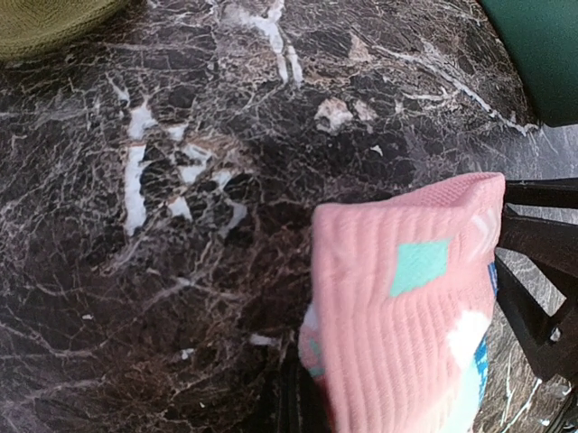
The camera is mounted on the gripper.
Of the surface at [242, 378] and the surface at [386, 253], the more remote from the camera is the surface at [242, 378].
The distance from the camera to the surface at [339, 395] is 2.7 in.
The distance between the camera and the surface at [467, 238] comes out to 3.1 in.
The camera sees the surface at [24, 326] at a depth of 2.6 in.
